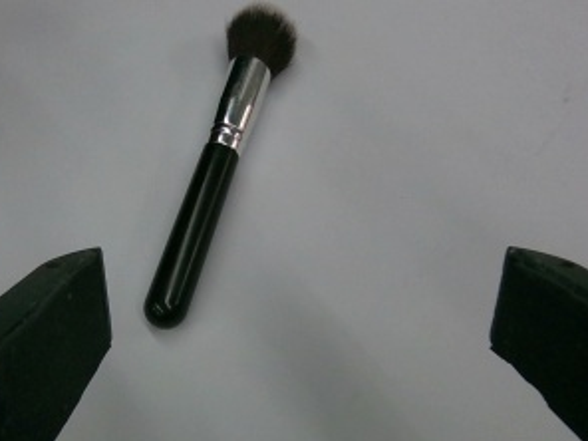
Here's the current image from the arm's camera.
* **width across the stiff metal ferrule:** 0.017 m
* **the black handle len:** 0.080 m
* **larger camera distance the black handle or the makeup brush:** The makeup brush
